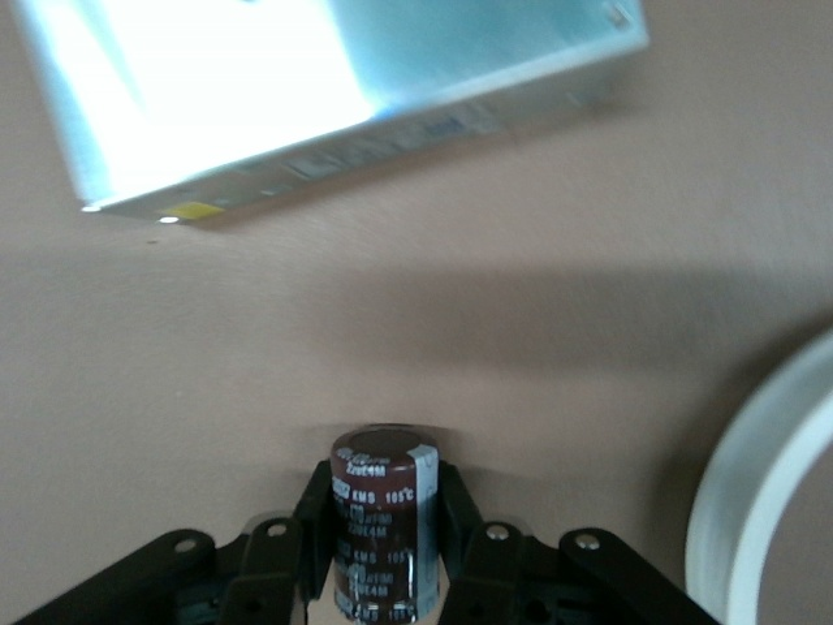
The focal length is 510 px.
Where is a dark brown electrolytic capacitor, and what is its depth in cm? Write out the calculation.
Pixel: (380, 514)
Edges: (340, 525), (436, 525)
Apparent span = 436 − 340 = 96 px
Actual span ≈ 2.5 cm
Depth = focal length × actual span / apparent span = 510 × 2.5 / 96 = 13.3 cm
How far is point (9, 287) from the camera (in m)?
0.160
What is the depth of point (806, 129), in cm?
14.0
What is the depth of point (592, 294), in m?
0.149
